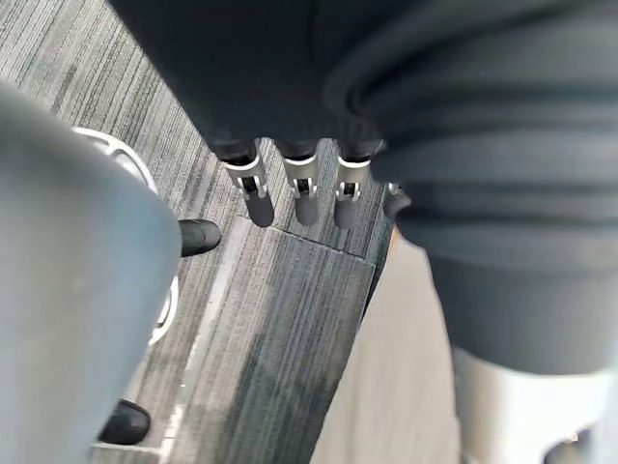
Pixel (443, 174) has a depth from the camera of 5.4 centimetres.
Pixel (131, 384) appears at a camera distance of 50.0 centimetres.
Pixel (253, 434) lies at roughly 55.4 centimetres from the camera.
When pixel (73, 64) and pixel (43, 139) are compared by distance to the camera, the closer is pixel (43, 139).
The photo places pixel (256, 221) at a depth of 18.0 centimetres.
